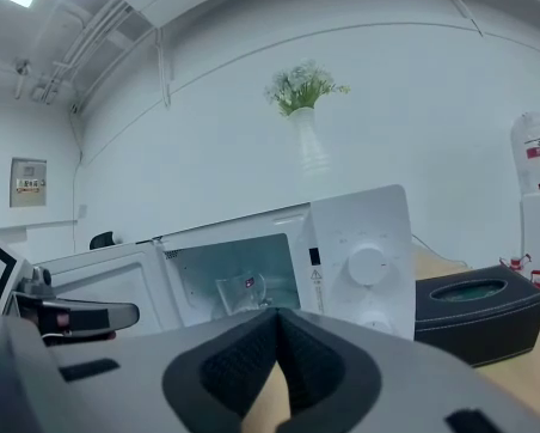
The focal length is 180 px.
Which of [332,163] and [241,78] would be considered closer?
[332,163]

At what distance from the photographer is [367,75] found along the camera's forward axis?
0.82m

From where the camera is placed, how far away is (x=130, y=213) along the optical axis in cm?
139.1

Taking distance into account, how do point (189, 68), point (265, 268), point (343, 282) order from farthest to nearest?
point (189, 68) → point (265, 268) → point (343, 282)

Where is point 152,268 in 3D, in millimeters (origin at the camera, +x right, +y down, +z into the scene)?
(-244, 106, 329)

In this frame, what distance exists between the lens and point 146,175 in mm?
1316

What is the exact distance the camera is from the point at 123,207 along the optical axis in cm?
142.7

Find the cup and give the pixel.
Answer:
(239,293)

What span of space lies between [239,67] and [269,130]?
59.3 centimetres

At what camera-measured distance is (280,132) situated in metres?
0.98

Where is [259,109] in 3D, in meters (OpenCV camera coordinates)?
(-0.066, -0.659, 1.020)

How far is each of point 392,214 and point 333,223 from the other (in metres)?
0.06

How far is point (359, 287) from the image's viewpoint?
16.9 centimetres

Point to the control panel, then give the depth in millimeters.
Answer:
(363,263), 154 millimeters

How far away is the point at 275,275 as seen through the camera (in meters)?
0.54

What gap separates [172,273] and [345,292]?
0.35 m

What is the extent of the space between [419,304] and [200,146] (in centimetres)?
132.0

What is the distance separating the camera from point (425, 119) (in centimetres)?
73.9
